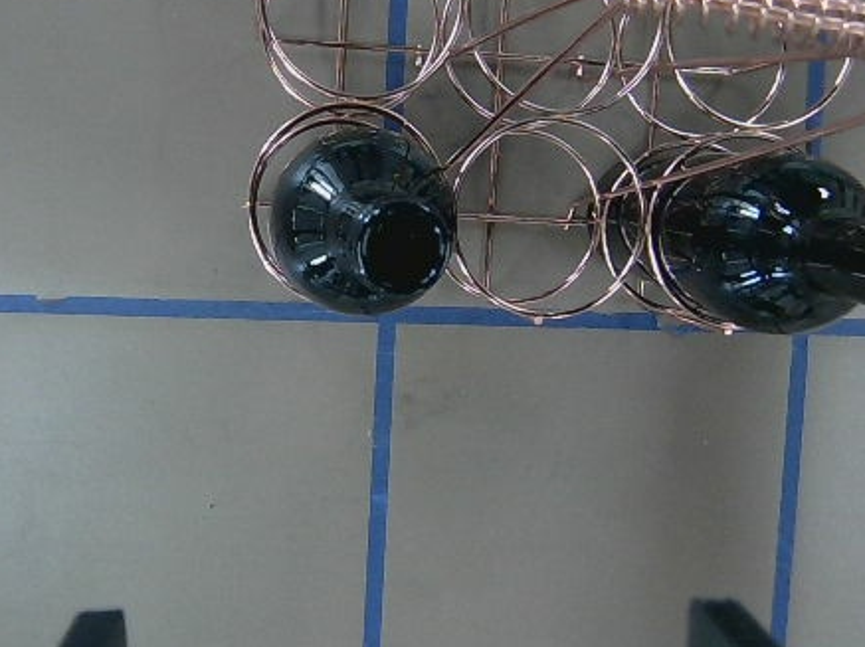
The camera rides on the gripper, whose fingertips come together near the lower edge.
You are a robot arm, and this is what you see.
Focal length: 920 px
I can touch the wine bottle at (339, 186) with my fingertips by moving 1.0 cm left, 7.8 cm up and 17.3 cm forward.
